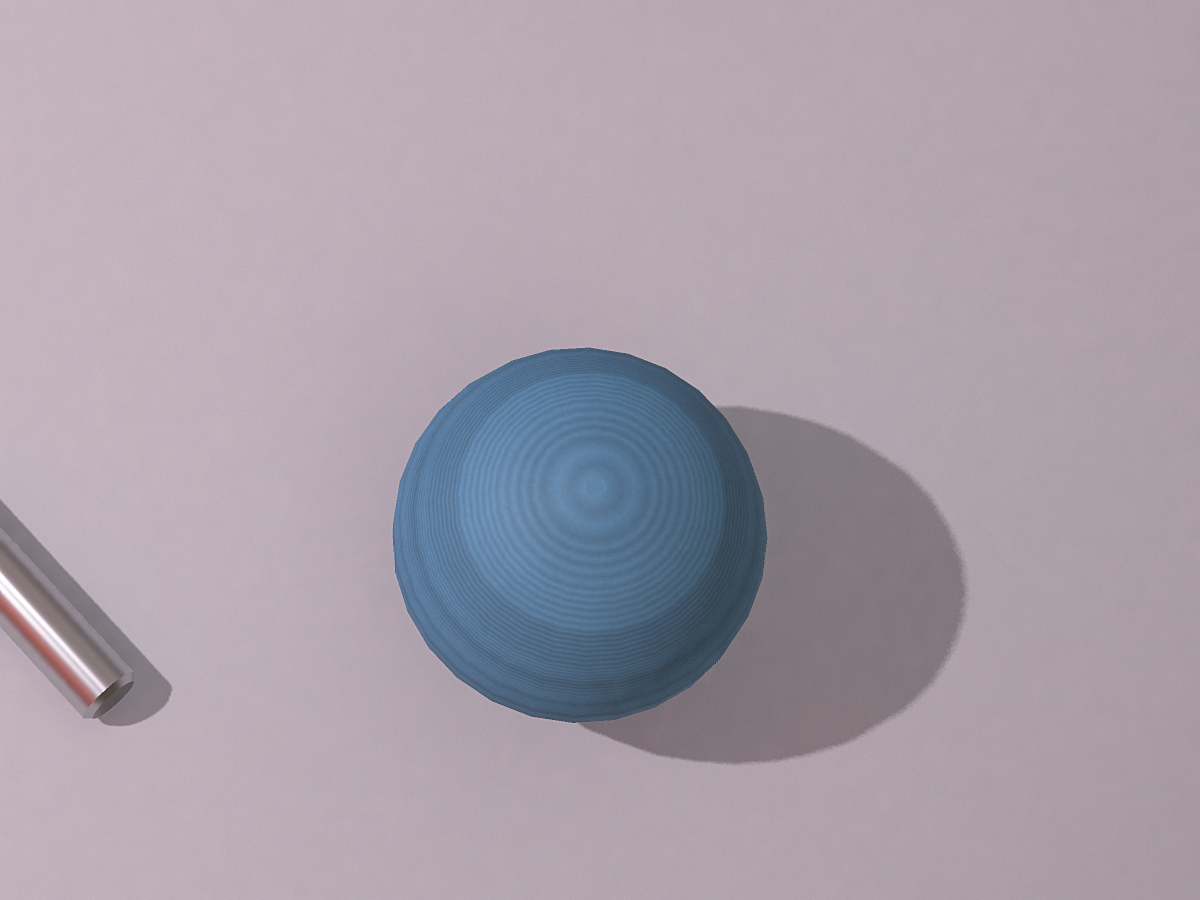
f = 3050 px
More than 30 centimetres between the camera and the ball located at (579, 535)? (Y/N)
Y

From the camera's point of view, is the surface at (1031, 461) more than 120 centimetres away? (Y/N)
N

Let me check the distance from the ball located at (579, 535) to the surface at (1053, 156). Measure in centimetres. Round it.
13 centimetres or so.

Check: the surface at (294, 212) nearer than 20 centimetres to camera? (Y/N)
N

